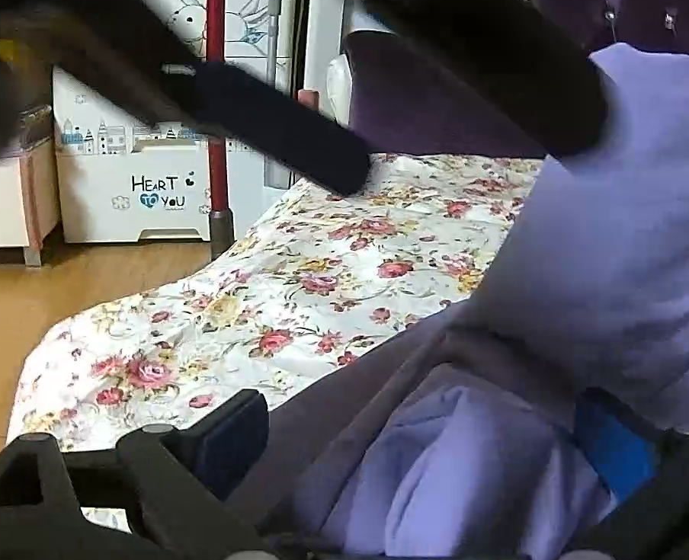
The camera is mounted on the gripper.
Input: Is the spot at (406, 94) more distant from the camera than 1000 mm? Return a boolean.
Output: False
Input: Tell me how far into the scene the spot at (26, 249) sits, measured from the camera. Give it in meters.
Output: 1.169
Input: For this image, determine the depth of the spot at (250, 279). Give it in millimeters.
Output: 383
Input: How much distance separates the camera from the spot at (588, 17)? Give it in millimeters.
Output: 716
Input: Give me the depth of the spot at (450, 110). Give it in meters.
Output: 0.730
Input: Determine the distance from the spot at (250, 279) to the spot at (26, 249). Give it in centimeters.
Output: 104.2
